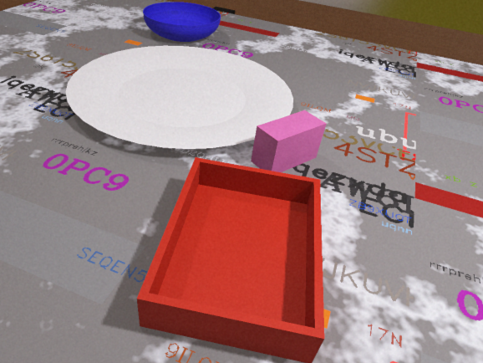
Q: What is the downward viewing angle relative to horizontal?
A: 38 deg
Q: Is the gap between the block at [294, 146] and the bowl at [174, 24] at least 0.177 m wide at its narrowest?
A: yep
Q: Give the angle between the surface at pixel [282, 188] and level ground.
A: 90 deg
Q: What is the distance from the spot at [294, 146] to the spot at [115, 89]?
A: 0.237 m
